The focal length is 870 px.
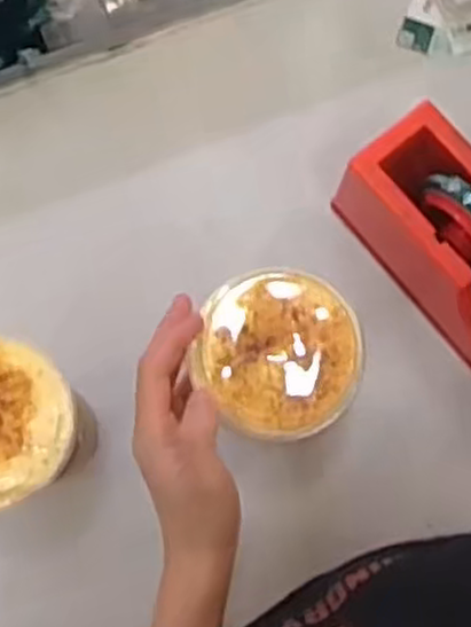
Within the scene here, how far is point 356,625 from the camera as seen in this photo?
16.84 inches

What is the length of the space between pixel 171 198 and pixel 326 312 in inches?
8.85

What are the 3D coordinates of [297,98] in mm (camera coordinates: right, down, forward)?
(48, -169, 664)

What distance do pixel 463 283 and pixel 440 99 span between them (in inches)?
7.72

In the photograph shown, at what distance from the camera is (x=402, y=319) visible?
0.621 meters

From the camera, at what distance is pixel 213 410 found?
431 millimetres

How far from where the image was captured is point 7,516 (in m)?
0.590

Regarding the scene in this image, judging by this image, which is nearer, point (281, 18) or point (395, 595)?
point (395, 595)

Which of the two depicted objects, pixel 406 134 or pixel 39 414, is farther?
pixel 406 134

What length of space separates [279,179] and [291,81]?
8.4cm

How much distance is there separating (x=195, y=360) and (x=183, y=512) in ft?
0.249

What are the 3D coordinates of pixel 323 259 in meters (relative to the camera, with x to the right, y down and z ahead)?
(0.064, -0.039, 0.627)

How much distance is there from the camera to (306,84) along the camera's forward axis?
666 mm

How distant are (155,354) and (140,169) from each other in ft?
0.788

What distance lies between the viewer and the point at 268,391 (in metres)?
0.463

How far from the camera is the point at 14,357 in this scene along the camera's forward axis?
47.4cm

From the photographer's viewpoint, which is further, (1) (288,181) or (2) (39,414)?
(1) (288,181)

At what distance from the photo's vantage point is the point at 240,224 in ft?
2.099

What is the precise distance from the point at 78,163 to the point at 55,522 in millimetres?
255

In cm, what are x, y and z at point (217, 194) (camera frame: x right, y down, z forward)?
(-1.4, -9.0, 64.8)

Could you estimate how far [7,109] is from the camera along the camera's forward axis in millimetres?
661

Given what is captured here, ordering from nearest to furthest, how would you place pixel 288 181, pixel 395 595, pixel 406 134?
pixel 395 595
pixel 406 134
pixel 288 181

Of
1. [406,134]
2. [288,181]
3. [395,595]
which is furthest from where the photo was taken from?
[288,181]
